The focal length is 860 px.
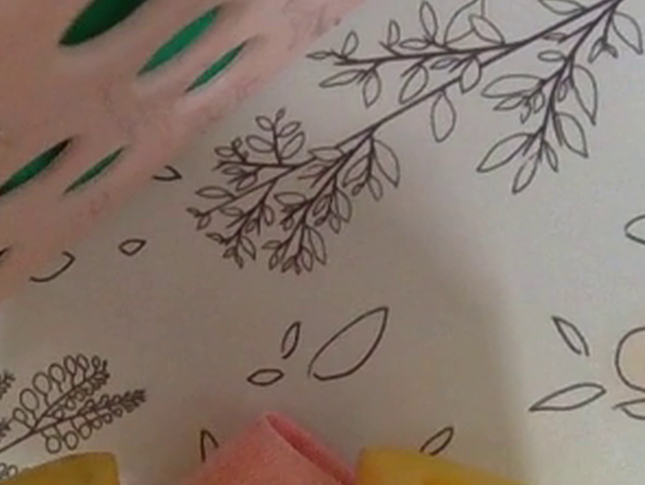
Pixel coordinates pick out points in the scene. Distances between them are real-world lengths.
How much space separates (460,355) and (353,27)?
39mm

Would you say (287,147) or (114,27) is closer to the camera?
(114,27)

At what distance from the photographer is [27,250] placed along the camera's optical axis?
8.5cm

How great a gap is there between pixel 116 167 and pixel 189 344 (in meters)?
0.027

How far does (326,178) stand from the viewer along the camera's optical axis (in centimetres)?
9.8

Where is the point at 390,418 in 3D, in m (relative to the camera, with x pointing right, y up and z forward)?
(0.007, -0.019, 0.099)

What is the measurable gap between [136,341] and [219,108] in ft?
0.097

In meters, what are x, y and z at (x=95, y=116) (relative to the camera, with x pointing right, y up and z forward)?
(-0.017, 0.009, 0.061)

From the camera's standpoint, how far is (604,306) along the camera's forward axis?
9.7 centimetres

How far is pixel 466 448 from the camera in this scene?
98 millimetres

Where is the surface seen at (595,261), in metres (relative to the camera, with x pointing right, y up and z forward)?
(0.029, -0.002, 0.097)

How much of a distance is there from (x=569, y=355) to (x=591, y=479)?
0.013m

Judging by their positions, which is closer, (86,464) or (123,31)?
(123,31)

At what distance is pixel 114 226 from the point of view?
0.100m

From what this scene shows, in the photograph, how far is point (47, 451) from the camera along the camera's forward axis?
0.102m

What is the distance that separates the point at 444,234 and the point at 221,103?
29 mm

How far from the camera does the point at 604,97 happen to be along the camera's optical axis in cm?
9.6

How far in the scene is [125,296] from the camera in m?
0.101

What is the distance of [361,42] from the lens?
0.097 meters
